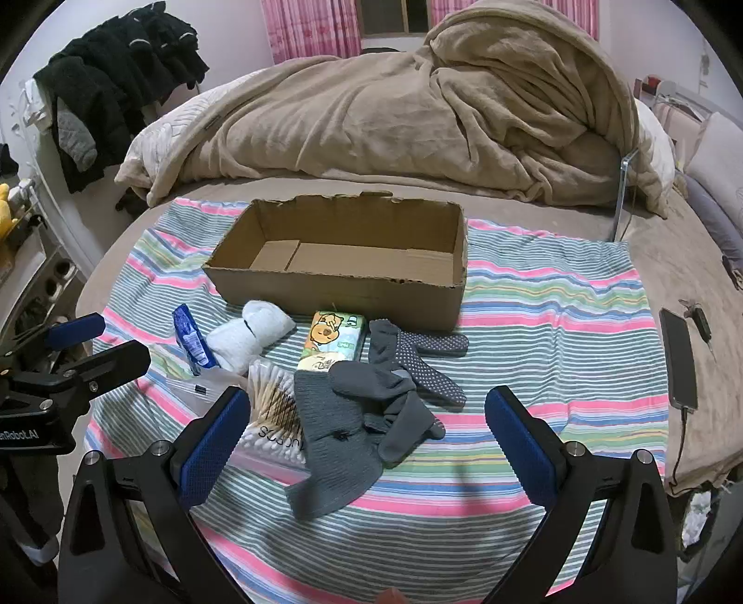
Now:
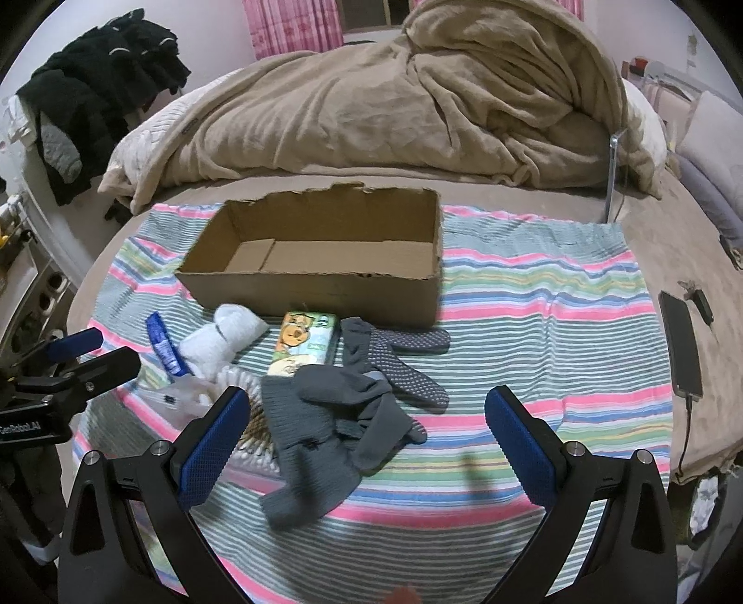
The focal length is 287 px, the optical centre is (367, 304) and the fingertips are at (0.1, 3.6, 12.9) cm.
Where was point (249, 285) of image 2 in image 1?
[279, 283]
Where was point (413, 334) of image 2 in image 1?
[435, 337]
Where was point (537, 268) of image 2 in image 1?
[549, 282]
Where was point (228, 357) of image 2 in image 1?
[256, 352]
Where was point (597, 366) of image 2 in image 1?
[600, 375]
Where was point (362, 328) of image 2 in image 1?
[390, 330]
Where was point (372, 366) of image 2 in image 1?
[399, 365]
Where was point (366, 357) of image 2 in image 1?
[393, 356]
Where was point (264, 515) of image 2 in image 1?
[289, 506]
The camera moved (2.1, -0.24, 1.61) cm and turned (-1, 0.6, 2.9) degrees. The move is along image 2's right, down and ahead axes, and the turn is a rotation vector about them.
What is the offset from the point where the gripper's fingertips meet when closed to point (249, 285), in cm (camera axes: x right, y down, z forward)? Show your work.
Same point in image 1: (279, 283)
Lens distortion: too large to triangulate
Estimated depth ≈ 23.0 cm
Right of the camera ≈ -10.1 cm
Down from the camera ≈ -1.7 cm
From the fingertips = (right, down, depth) - fingertips = (-10.1, -1.7, 23.0) - (0.1, 3.6, 12.9) = (-10.2, -5.3, 10.1) cm
Between the fingers? no
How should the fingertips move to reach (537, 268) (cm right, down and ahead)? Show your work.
Same point in image 1: (549, 282)
Lens distortion: too large to triangulate
Estimated depth ≈ 26.7 cm
Right of the camera ≈ 18.3 cm
Down from the camera ≈ -3.9 cm
From the fingertips = (right, down, depth) - fingertips = (18.3, -3.9, 26.7) - (0.1, 3.6, 12.9) = (18.2, -7.5, 13.8) cm
Between the fingers? no
